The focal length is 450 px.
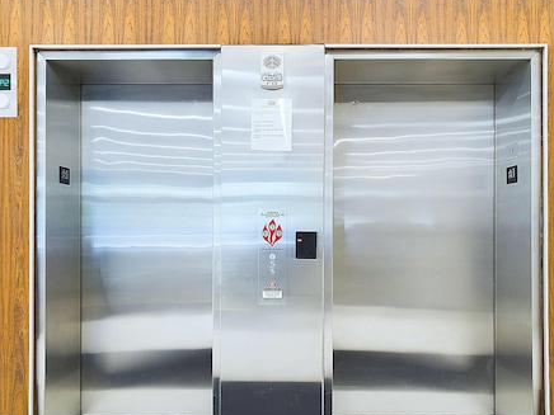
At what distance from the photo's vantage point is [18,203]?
2.63 meters

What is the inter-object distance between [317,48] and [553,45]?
4.47 ft

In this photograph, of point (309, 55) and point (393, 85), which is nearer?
point (309, 55)

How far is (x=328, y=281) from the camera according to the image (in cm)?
257

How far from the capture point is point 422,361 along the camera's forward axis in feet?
10.2

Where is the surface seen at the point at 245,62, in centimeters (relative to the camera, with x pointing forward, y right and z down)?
(263, -18, -83)

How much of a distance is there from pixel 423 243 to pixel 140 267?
78.9 inches

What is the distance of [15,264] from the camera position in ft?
8.57

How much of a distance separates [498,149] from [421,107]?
597mm

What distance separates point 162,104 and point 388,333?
227 cm

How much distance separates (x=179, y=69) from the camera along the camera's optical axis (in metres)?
2.88

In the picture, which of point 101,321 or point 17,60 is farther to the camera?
point 101,321

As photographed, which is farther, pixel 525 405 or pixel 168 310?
pixel 168 310

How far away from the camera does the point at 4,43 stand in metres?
2.68

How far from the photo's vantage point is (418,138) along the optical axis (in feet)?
10.4

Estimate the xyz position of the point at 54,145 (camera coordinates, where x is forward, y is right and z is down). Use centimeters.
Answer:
(279, -136, -38)

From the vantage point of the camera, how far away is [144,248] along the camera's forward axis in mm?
3174

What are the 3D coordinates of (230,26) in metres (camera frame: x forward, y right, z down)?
(2.65, -0.27, -1.04)

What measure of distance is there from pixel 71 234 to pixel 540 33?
10.3ft

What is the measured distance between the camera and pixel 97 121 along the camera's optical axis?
320cm

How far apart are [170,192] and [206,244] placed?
0.44 metres
